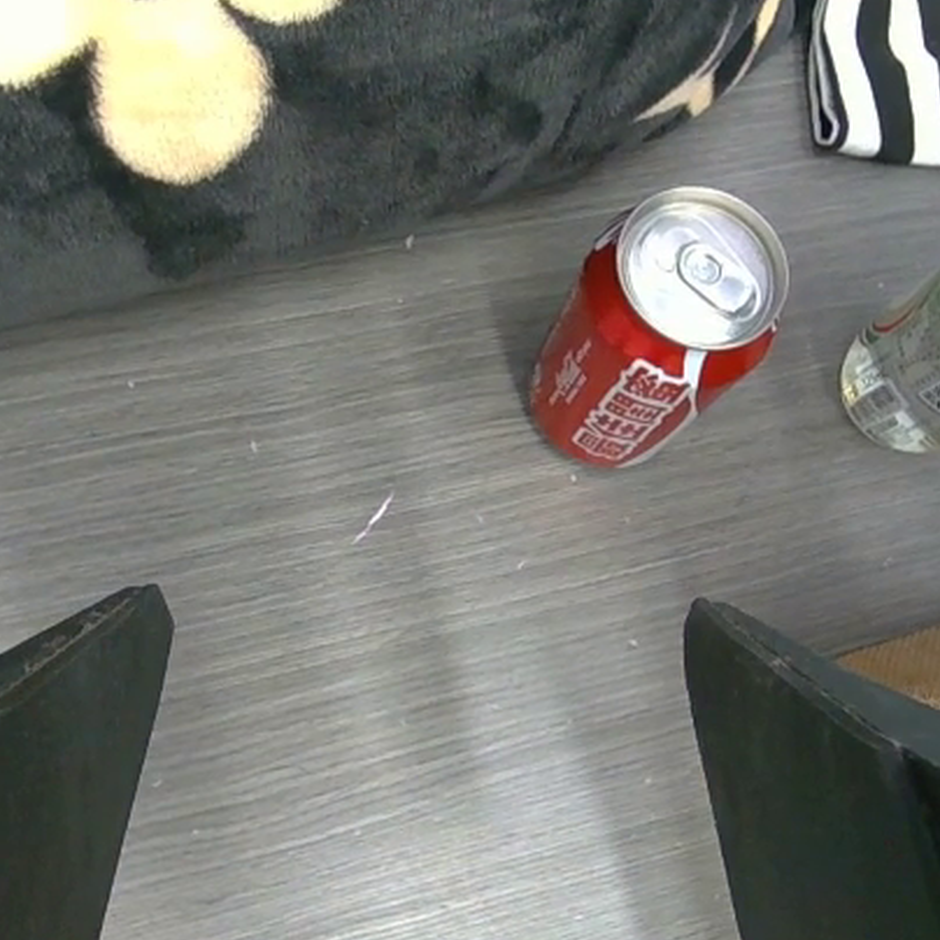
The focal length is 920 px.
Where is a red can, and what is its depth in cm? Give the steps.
Location: (666, 319)
Edge pixels: (576, 289), (748, 373)
Apparent span = sqrt((748 - 576)^2 + (373 - 289)^2) = 191 px
Actual span: about 5.9 cm
Depth = focal length * actual span / apparent span = 920 * 5.9 / 191 = 28.4 cm
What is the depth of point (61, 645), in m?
0.113
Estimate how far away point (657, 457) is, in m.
0.382
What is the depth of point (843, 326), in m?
0.405
